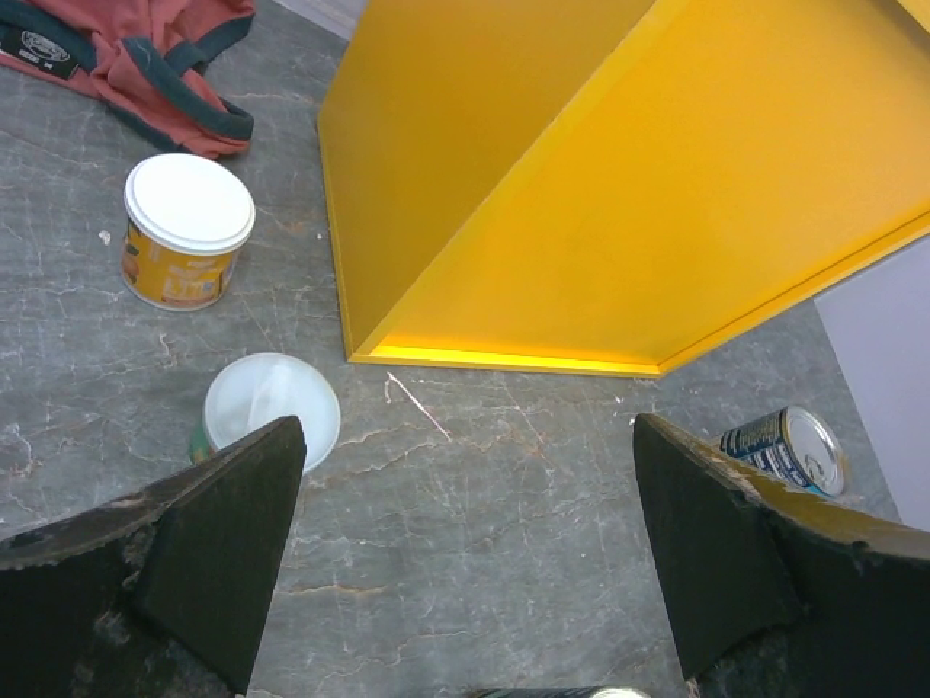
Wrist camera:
Q: Question for the scene: gripper goes 22 centimeters ahead in its facing direction — is the red cloth located at column 140, row 50 still beyond it?
Options: No | Yes
A: Yes
Q: Please say distance from gripper finger tip until the white-lidded orange can located at column 189, row 207.
Options: 11 centimeters | 24 centimeters | 52 centimeters | 5 centimeters
A: 24 centimeters
Q: Where is the red cloth located at column 140, row 50 left-right relative to the gripper fingers, and how far?
Options: 20 centimeters to the left | 20 centimeters to the right
A: 20 centimeters to the left
